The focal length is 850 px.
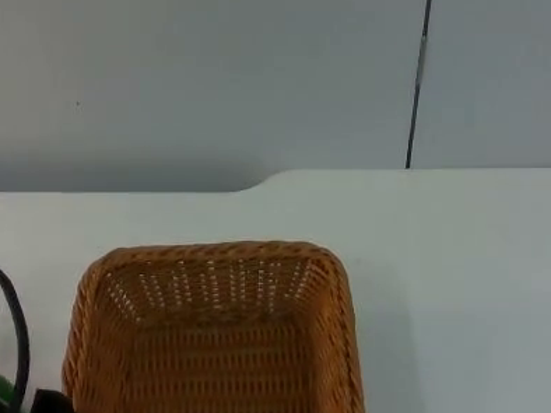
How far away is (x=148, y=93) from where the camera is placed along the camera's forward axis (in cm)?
73.0

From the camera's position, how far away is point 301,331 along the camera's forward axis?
0.65 m

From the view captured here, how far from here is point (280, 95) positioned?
0.72 meters

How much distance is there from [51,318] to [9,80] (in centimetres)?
20.8

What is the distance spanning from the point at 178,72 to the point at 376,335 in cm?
27.0

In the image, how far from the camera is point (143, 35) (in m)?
0.69

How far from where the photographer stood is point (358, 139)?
2.481 ft

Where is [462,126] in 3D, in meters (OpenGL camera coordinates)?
(0.160, 0.068, -0.741)

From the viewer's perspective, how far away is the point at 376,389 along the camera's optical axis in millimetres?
619

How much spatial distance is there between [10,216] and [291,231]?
9.95 inches

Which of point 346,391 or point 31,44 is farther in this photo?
point 31,44

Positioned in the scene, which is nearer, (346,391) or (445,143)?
(346,391)

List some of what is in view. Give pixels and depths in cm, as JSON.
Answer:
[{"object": "basket", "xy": [235, 374], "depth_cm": 62.7}]

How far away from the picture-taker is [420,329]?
0.66m

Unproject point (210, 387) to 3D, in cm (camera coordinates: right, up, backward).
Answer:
(-4.8, -13.3, -62.0)

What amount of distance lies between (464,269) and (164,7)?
0.32 m

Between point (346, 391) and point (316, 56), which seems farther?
point (316, 56)

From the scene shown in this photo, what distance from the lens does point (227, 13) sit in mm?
668
